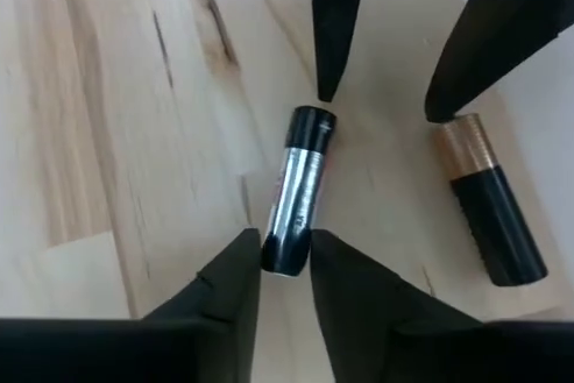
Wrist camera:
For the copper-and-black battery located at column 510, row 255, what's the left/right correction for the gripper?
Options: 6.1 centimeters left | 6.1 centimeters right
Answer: 6.1 centimeters right
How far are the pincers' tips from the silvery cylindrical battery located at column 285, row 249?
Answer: 0.5 centimeters
